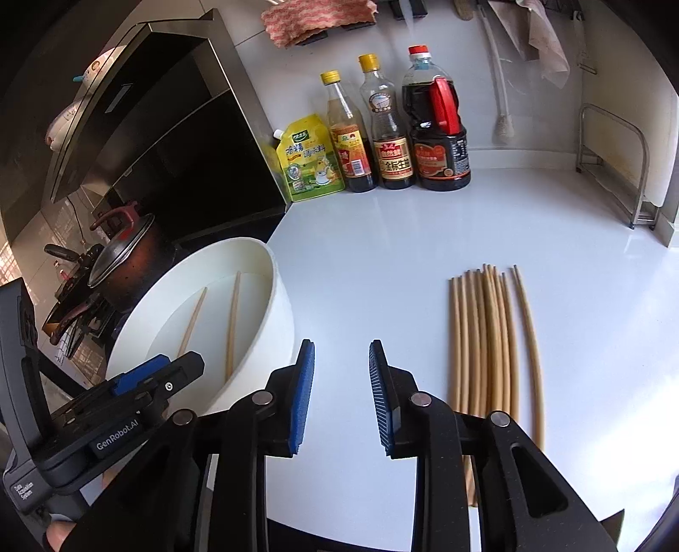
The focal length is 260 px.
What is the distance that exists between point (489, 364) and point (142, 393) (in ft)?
0.828

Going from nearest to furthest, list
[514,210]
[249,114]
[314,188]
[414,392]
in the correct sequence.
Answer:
[414,392]
[514,210]
[249,114]
[314,188]

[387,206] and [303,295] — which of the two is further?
[387,206]

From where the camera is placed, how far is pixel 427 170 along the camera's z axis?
0.401m

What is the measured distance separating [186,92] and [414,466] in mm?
689

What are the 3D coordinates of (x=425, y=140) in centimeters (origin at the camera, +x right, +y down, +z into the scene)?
(13.8, -24.3, 35.9)

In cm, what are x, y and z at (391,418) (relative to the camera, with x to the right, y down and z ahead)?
(1.5, 3.9, 7.2)

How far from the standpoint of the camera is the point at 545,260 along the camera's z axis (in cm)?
24.8

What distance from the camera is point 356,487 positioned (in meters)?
0.164

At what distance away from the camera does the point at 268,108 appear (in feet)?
1.461

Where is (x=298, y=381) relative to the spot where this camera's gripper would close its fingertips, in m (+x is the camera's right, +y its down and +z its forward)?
(-0.017, -0.003, -0.040)

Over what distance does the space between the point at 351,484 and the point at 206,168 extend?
2.055 feet

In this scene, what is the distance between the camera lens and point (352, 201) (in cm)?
47.9

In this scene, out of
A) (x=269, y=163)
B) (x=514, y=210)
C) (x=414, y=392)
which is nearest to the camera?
(x=414, y=392)

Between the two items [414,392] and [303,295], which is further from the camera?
[303,295]

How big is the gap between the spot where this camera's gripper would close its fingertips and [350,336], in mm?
142

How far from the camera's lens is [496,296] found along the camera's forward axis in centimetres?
23.8

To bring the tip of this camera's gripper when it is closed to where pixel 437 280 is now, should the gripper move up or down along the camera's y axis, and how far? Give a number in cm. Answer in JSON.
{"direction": "up", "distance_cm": 4.7}

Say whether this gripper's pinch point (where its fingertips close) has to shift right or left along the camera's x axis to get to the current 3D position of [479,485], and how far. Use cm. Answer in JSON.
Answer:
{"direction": "right", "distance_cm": 4.0}

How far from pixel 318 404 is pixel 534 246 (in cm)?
31.9

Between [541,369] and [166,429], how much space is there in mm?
262

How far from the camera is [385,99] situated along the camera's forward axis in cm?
33.7

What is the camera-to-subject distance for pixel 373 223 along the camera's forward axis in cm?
40.3

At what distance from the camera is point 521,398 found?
167 mm

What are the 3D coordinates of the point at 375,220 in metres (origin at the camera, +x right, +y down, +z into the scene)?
(0.055, -0.112, 0.408)

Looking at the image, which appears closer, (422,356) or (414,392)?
(414,392)

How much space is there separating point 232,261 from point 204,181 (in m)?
0.314
